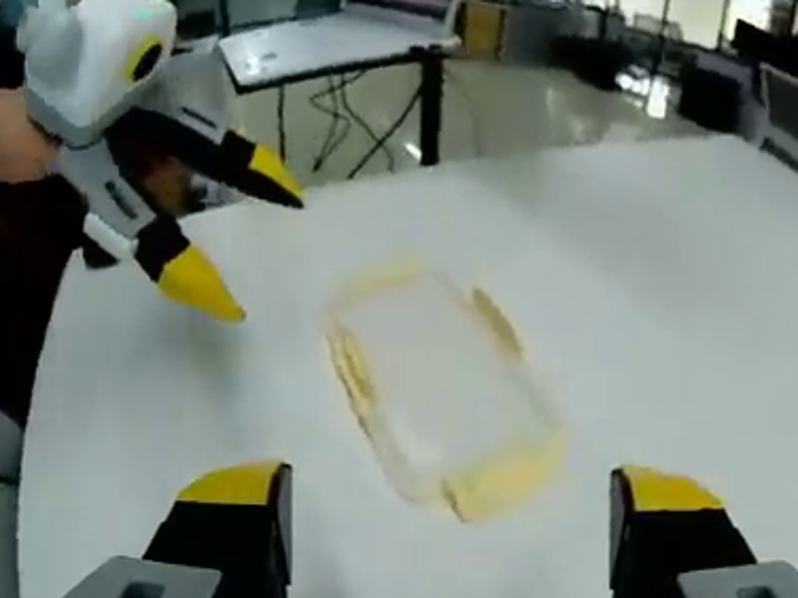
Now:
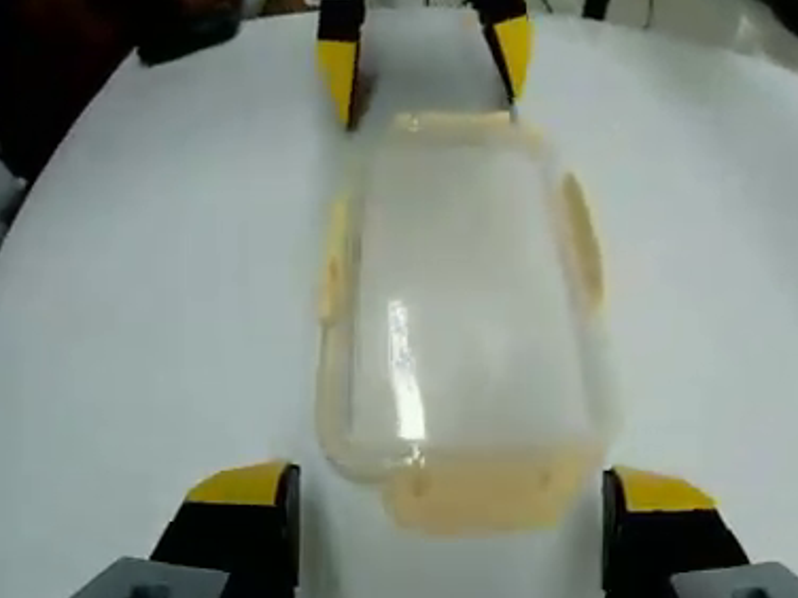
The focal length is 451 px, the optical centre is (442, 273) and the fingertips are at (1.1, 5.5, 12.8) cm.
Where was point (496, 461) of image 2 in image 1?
[504, 459]
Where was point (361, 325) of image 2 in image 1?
[386, 414]
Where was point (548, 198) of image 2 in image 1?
[465, 307]
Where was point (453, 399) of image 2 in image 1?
[462, 437]
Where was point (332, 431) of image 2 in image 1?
[399, 481]
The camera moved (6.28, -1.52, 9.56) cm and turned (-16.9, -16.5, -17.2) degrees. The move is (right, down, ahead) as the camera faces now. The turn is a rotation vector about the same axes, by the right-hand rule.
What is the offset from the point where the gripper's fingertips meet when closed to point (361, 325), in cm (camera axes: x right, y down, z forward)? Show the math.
In image 1: (386, 414)
Lens distortion: small
With the camera's turn undone = (386, 414) rotated by (16.9, 16.5, 17.2) degrees = (497, 275)
Shift in x = 497 − 361 = 136 px
Pixels from centre = 497 − 442 = 55 px
Depth = (focal length × move right − pixels from centre × move ahead) / shift = (451 × 6.28 − 55 × 9.56) / 136 = (2832.28 − 525.8) / 136 = 2306.48 / 136 = 17.0 cm
Right of the camera = (x − centre x) × depth / focal length = (361 − 442) × 17.0 / 451 = -3.1 cm
Down from the camera = (y − centre y) × depth / focal length = (325 − 273) × 17.0 / 451 = 2.0 cm
From the fingertips = (right, down, depth) − fingertips = (-3.1, 2.0, 17.0) − (1.1, 5.5, 12.8) = (-4.2, -3.5, 4.2) cm
Between the fingers? no
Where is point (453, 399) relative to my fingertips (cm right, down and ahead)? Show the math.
In image 1: (462, 437)
Lens distortion: small
With the camera's turn undone = (462, 437) rotated by (16.9, 16.5, 17.2) degrees = (561, 320)
Shift in x = 561 − 453 = 108 px
Pixels from centre = 561 − 442 = 119 px
Depth = (focal length × move right − pixels from centre × move ahead) / shift = (451 × 6.28 − 119 × 9.56) / 108 = (2832.28 − 1137.64) / 108 = 1694.64 / 108 = 15.7 cm
Right of the camera = (x − centre x) × depth / focal length = (453 − 442) × 15.7 / 451 = 0.4 cm
Down from the camera = (y − centre y) × depth / focal length = (399 − 273) × 15.7 / 451 = 4.4 cm
From the fingertips = (right, down, depth) − fingertips = (0.4, 4.4, 15.7) − (1.1, 5.5, 12.8) = (-0.7, -1.1, 2.9) cm
Between the fingers? no
